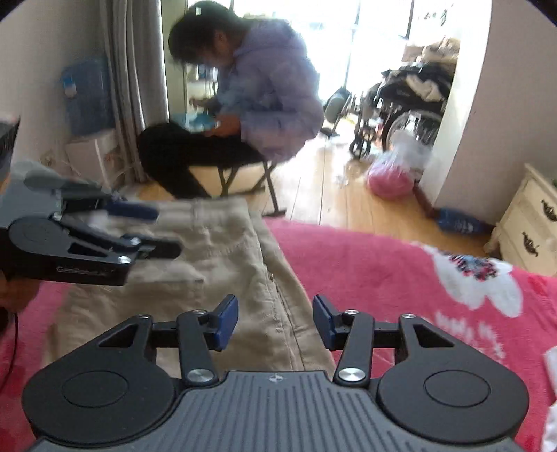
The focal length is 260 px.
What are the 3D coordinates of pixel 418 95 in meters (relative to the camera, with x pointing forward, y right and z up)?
(1.167, 0.818, 0.828)

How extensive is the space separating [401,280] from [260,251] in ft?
0.539

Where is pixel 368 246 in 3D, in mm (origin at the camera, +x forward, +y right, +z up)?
(310, 115, -8)

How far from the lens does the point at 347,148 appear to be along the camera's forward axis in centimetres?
175.3

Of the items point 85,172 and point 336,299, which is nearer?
point 336,299

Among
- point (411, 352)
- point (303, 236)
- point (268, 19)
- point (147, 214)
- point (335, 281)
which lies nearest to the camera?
point (411, 352)

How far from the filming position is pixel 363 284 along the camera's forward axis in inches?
10.43

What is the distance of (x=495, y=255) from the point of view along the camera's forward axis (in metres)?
0.992

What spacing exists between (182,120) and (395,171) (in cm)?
106.0

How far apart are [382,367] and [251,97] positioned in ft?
2.607

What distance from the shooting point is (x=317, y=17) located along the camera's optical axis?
1.837m

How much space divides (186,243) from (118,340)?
7.26 inches

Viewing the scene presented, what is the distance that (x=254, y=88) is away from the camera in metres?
0.709

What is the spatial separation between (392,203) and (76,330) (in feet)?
4.631

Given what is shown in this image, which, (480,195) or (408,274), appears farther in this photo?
(480,195)

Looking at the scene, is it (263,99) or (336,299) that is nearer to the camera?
(336,299)

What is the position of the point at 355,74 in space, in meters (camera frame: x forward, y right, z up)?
(2.088, 0.778, 1.607)

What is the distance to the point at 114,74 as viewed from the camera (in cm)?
81.2

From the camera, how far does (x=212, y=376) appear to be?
0.058 metres

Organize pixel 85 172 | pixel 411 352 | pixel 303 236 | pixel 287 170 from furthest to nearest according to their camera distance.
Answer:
pixel 287 170, pixel 85 172, pixel 303 236, pixel 411 352

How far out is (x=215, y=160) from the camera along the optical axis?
79.0 centimetres

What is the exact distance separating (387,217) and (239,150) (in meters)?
0.796

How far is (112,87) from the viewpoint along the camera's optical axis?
84.5 cm
